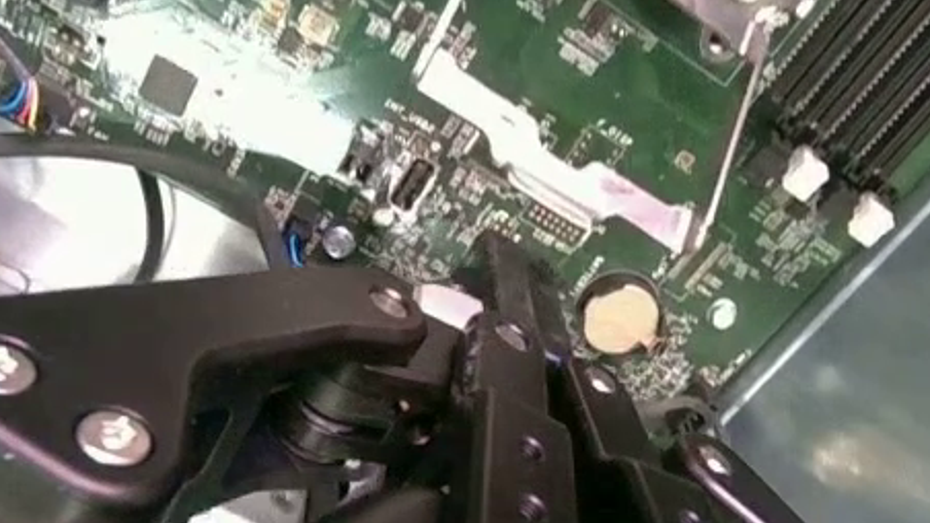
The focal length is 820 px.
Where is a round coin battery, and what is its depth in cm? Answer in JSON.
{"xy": [624, 316], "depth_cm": 21.1}
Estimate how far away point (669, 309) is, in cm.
21.7
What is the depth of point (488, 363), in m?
0.114
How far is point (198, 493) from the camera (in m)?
0.095
